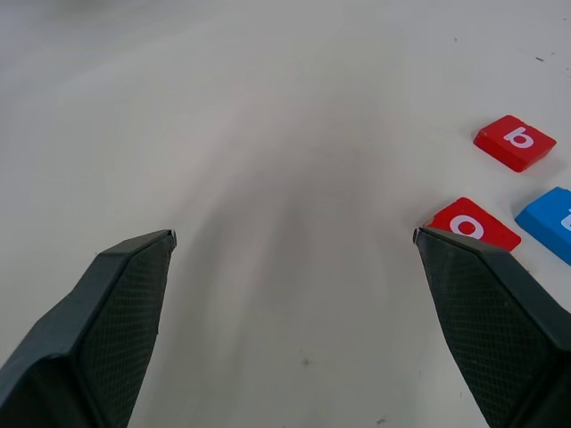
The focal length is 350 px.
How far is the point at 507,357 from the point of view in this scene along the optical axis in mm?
64

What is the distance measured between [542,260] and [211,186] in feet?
0.534

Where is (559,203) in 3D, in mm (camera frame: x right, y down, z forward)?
(136, -5, 169)

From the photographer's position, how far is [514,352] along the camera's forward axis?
63 mm

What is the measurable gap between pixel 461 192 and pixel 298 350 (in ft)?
0.404

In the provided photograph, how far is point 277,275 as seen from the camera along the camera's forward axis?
15.3 centimetres

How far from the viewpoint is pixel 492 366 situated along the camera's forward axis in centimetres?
6.8

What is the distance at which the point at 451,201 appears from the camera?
18.2cm

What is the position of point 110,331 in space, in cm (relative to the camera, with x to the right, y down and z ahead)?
(-3.1, 2.1, 6.4)

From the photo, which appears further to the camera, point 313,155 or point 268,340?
point 313,155

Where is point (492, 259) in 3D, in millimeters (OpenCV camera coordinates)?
(43, 9, 71)

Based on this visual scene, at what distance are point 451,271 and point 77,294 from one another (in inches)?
3.18

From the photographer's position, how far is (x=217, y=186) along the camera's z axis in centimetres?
18.6

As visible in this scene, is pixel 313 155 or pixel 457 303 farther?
pixel 313 155

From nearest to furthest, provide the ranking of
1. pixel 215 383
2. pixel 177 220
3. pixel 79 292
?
pixel 79 292 → pixel 215 383 → pixel 177 220

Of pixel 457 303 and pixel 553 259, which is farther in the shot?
pixel 553 259

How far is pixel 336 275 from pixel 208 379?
6.5 centimetres

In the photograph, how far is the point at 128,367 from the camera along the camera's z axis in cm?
7.0

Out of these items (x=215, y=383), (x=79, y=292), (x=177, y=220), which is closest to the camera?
(x=79, y=292)

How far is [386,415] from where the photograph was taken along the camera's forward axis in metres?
0.102

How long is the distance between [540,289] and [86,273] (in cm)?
8.7

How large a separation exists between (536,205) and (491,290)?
132 mm

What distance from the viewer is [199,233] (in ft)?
0.547
